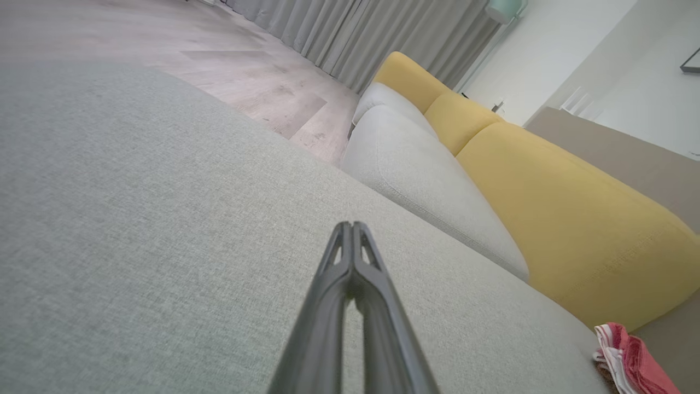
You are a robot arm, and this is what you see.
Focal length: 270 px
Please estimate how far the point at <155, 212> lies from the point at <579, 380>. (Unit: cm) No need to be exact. 51 centimetres
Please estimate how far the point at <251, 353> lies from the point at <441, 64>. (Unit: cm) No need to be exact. 382 centimetres
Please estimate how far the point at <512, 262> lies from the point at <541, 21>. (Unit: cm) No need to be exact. 264 centimetres
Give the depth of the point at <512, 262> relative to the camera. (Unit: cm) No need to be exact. 70 centimetres
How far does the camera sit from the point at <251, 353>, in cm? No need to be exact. 15 centimetres
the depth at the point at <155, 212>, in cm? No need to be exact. 18 centimetres
